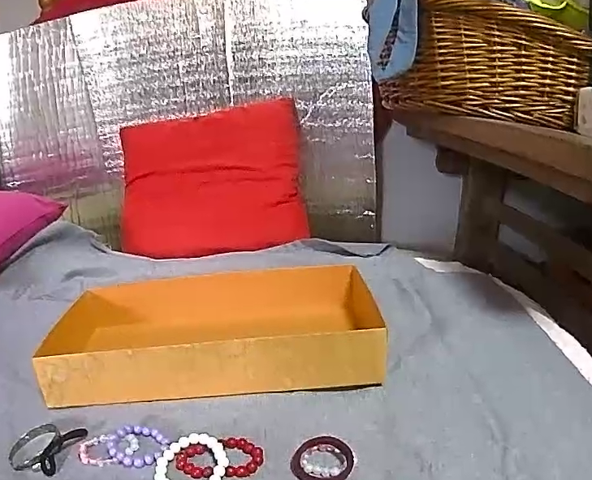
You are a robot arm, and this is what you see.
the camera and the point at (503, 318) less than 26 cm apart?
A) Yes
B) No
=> B
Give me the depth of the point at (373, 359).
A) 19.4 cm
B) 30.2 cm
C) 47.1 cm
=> C
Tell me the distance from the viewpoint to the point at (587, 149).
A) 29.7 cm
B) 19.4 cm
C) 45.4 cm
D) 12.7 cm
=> C
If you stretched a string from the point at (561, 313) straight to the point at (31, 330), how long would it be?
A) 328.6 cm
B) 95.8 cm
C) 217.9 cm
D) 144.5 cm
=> B
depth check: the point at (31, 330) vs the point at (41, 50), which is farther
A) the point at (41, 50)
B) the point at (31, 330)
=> A
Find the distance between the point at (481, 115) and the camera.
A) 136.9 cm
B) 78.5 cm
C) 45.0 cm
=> B
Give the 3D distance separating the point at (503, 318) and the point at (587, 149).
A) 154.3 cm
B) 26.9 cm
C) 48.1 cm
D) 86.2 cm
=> B
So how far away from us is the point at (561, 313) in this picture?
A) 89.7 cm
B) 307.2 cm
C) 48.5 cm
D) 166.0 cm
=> A
